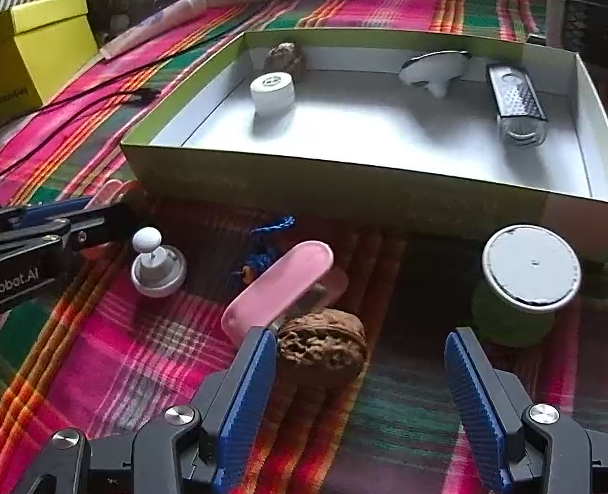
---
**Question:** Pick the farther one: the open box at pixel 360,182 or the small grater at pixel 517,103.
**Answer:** the small grater

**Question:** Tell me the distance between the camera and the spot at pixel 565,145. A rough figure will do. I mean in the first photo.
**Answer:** approx. 19cm

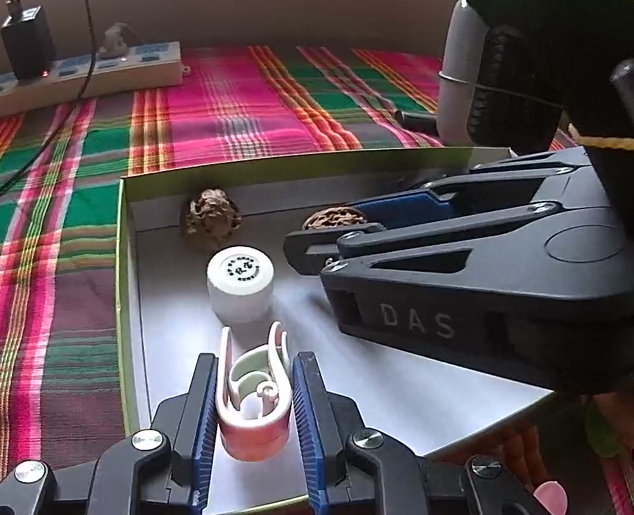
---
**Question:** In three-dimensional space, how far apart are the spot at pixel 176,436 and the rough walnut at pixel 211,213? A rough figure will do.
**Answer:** approx. 11cm

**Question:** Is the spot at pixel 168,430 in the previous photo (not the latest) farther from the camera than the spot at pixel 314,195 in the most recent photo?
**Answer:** no

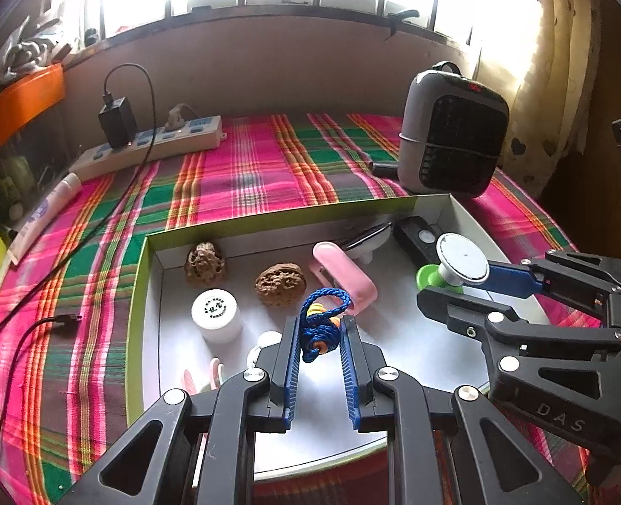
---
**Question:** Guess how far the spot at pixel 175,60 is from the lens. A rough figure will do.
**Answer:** approx. 33cm

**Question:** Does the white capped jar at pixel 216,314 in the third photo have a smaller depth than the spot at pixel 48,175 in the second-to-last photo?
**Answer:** yes

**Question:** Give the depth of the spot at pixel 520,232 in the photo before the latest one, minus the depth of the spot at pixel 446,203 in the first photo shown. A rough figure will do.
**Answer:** -7cm

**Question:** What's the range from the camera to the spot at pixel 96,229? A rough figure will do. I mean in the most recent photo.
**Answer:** approx. 20cm

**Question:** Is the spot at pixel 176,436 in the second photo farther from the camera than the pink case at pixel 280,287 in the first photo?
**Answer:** no

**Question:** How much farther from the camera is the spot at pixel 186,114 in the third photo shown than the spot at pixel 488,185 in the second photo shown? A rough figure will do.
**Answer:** 21cm

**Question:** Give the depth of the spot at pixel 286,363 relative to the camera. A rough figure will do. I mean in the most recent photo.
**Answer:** approx. 8cm

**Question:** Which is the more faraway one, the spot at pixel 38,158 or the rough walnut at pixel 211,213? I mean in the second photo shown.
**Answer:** the spot at pixel 38,158

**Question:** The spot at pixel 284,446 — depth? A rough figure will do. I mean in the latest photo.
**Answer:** approx. 10cm

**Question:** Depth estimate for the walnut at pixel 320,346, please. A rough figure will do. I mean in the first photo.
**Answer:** approx. 12cm

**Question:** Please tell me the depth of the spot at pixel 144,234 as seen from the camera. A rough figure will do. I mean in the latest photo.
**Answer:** approx. 20cm

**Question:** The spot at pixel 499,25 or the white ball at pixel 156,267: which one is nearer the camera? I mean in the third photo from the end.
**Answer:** the white ball at pixel 156,267

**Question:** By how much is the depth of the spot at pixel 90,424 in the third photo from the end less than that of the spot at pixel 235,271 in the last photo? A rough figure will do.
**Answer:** 4cm

